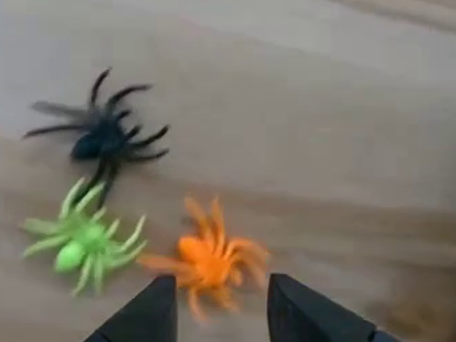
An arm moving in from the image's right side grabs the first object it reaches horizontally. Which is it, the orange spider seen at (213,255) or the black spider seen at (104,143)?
The orange spider.
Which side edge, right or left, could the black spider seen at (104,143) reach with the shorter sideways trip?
Left.
